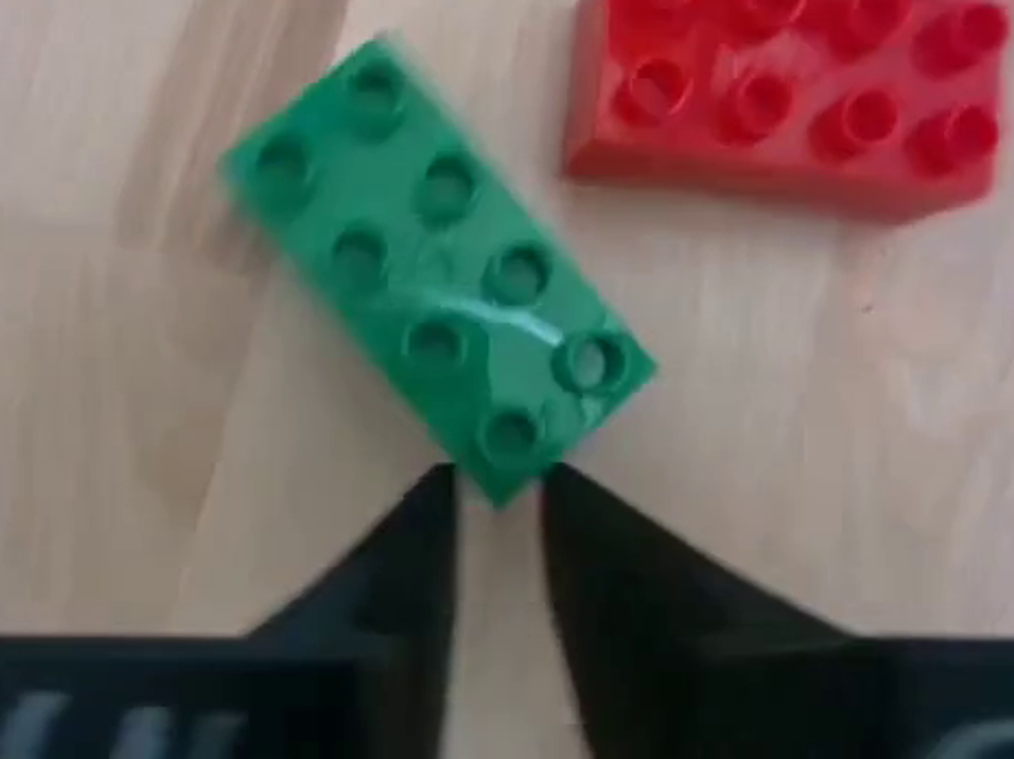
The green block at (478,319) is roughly 1.2 inches across.
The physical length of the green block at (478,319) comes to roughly 2.5 inches.
